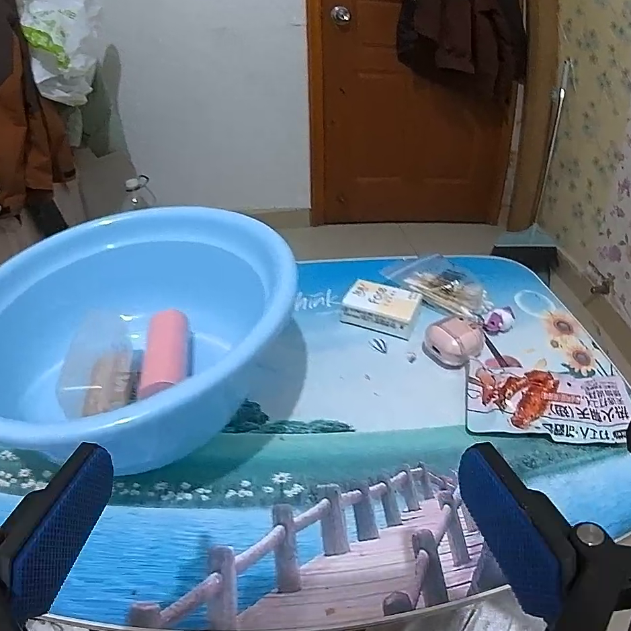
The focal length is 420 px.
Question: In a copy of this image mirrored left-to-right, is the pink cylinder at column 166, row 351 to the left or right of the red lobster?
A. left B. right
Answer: B

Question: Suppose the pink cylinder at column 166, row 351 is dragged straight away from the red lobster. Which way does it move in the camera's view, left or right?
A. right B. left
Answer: B

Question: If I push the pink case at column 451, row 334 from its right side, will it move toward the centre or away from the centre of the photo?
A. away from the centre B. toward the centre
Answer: B

